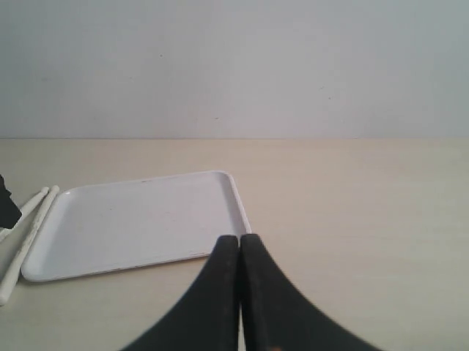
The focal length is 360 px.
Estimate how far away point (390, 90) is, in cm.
63.2
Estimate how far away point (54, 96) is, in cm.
71.6
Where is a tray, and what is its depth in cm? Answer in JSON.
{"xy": [140, 220], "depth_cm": 47.7}
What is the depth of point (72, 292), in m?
0.38
